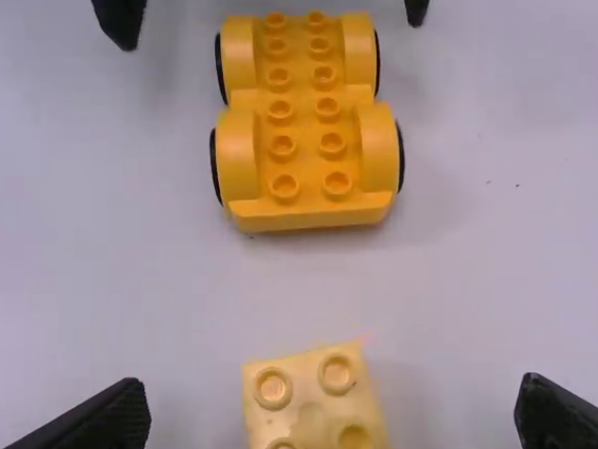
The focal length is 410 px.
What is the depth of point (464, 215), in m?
0.149
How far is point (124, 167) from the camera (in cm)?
15.6
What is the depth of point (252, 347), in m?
0.125
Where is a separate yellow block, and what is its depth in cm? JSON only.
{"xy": [316, 425], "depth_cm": 9.5}
